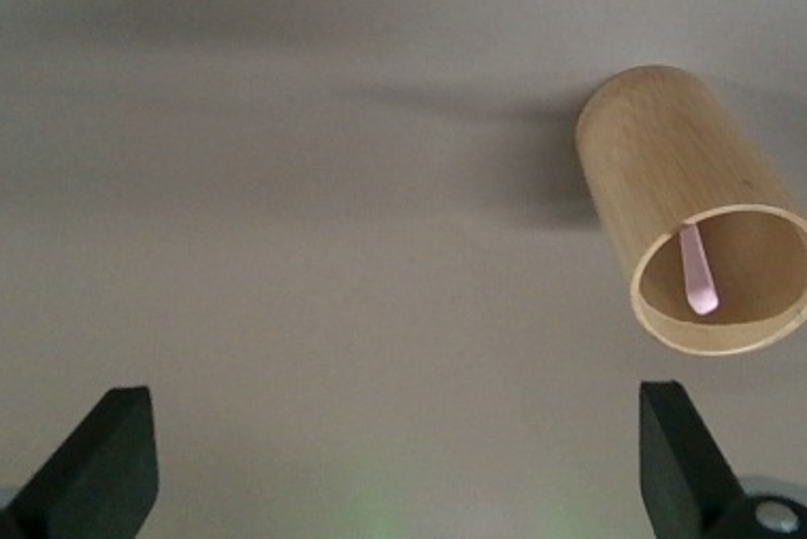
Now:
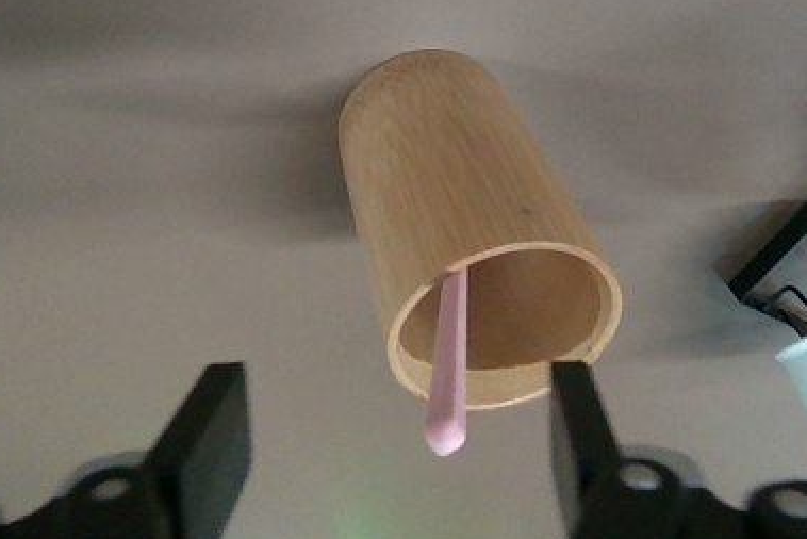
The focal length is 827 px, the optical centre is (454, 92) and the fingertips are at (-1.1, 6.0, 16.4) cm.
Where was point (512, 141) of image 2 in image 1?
[732, 135]
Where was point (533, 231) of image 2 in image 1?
[754, 197]
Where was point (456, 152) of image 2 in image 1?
[685, 138]
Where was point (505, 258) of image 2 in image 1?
[731, 219]
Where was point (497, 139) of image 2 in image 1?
[719, 132]
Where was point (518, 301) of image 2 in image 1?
[740, 262]
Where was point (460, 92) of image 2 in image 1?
[685, 96]
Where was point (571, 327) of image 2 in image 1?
[784, 290]
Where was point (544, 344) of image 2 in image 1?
[758, 305]
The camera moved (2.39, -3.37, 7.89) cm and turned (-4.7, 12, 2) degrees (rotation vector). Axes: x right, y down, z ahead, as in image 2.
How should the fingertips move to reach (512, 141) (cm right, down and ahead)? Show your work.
In image 1: (732, 135)
Lens distortion: small
With the camera's turn undone = (732, 135) rotated by (4.7, -12, -2) degrees = (549, 60)
Shift in y = 60 - 141 = -81 px
Pixels from centre = 60 - 92 = -32 px
Depth = (focal length * move down - pixels from centre * move ahead) / shift = (827 * (-3.37) - (-32) * 7.89) / (-81) = (-2786.99 - (-252.48)) / (-81) = -2534.51 / (-81) = 31.3 cm
Right of the camera = (x - centre x) * depth / focal length = (512 - 454) * 31.3 / 827 = 2.2 cm
Down from the camera = (y - centre y) * depth / focal length = (141 - 92) * 31.3 / 827 = 1.9 cm
From the fingertips = (right, down, depth) - fingertips = (2.2, 1.9, 31.3) - (-1.1, 6.0, 16.4) = (3.3, -4.1, 14.9) cm
Would the fingertips close on that exact spot? no
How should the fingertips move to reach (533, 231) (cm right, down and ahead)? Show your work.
In image 1: (754, 197)
Lens distortion: small
With the camera's turn undone = (754, 197) rotated by (4.7, -12, -2) degrees = (570, 118)
Shift in y = 118 - 231 = -113 px
Pixels from centre = 118 - 92 = 26 px
Depth = (focal length * move down - pixels from centre * move ahead) / shift = (827 * (-3.37) - 26 * 7.89) / (-113) = (-2786.99 - 205.14) / (-113) = -2992.13 / (-113) = 26.5 cm
Right of the camera = (x - centre x) * depth / focal length = (533 - 454) * 26.5 / 827 = 2.5 cm
Down from the camera = (y - centre y) * depth / focal length = (231 - 92) * 26.5 / 827 = 4.5 cm
From the fingertips = (right, down, depth) - fingertips = (2.5, 4.5, 26.5) - (-1.1, 6.0, 16.4) = (3.6, -1.5, 10.1) cm
Would the fingertips close on that exact spot? no
